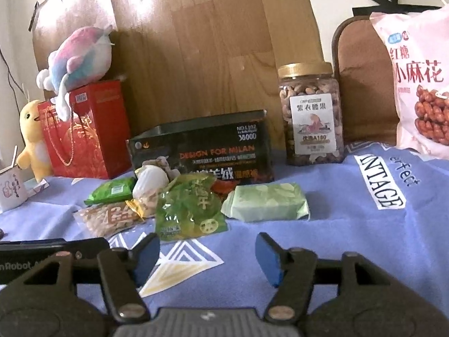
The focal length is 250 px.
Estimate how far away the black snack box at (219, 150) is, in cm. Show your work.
Actual size ≈ 19.9 cm
Edge pixels: (131, 161), (270, 145)
Apparent size = √((270 − 131)² + (161 − 145)²) = 140 px
Depth = focal length × actual size ÷ apparent size = 250 × 19.9 ÷ 140 = 35.5 cm
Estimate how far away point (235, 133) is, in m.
0.316
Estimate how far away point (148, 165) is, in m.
0.350
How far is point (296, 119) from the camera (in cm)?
34.6
